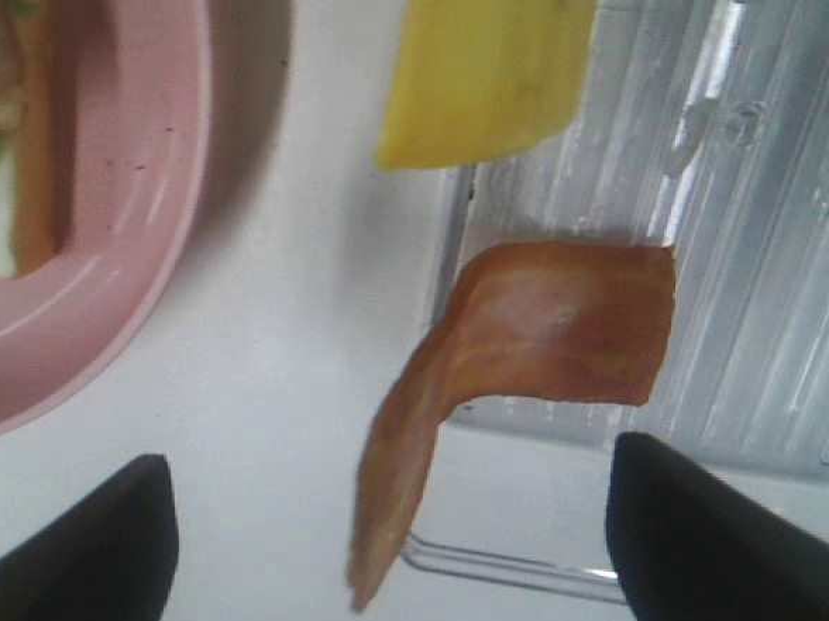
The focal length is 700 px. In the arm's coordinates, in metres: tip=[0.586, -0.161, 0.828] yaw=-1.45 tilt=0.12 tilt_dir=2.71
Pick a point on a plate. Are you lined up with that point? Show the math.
Plate: at (16, 345)
Going straight down, the gripper lands at: (378, 495)
Offset right in the image ≈ -0.104 m
Offset up in the image ≈ -0.017 m, ignoring height (the point only appears above the landing spot because of the viewpoint)
Image right, in the arm's axes = (cos(yaw), sin(yaw)) = (cos(-1.45), sin(-1.45)) = (0.121, -0.993)
Image up, in the arm's axes = (-sin(yaw), cos(yaw)) = (0.993, 0.121)
Move = offset right × image right + offset up × image up = -0.104 × (0.121, -0.993) + (-0.017) × (0.993, 0.121) = (-0.029, 0.101) m
Goal = tip + move = (0.586, -0.161) + (-0.029, 0.101) = (0.557, -0.060) m
Distance to move = √((-0.029)² + 0.101²) = 0.105 m
Lined up (within 0.02 m)? 0.105 ≥ 0.02, so no
